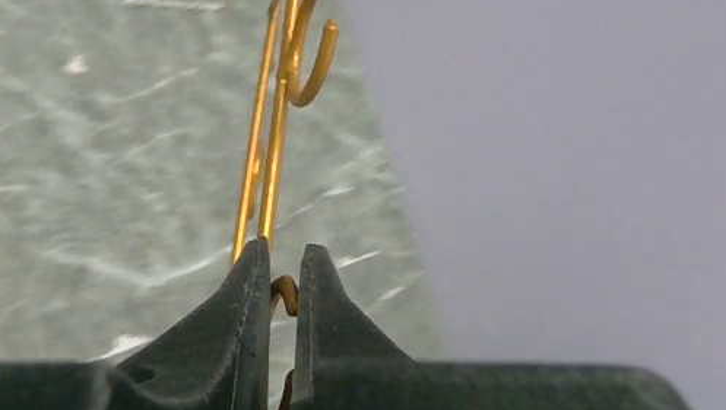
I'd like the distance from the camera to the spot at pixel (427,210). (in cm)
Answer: It's 57.5 centimeters away.
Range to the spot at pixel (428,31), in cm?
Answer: Approximately 54.3 centimeters.
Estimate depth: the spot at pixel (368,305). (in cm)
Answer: Maybe 52.8 centimeters.
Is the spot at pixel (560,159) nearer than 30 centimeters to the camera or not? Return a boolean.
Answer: false
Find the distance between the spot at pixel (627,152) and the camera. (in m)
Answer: It's 0.461 meters away.
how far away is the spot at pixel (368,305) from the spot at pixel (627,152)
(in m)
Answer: I'd say 0.229 meters.
